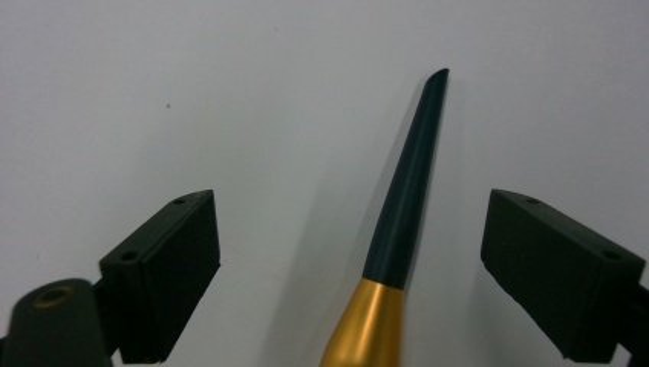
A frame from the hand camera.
Operator: Let me know how far beyond the spot at (392, 279) the spot at (199, 110) sits along the viewing direction. Round it. Say it as you would aloud.
Robot: four centimetres
Operator: Give me the range from the camera to the spot at (470, 159). Round it. Say it as you would aloud.
Robot: fourteen centimetres
Operator: depth from camera for the spot at (130, 26)
Round it. Say it as you would aloud.
Robot: nineteen centimetres
Operator: Tell me the distance between the camera and the spot at (479, 230). Round it. Say it as you would aloud.
Robot: fourteen centimetres
Operator: Between the spot at (126, 289) and the spot at (163, 101), which is at greater depth?
Robot: the spot at (163, 101)
Operator: Distance of the spot at (163, 101) relative to the spot at (470, 159)? Round it. Say it as you would aloud.
Robot: sixteen centimetres
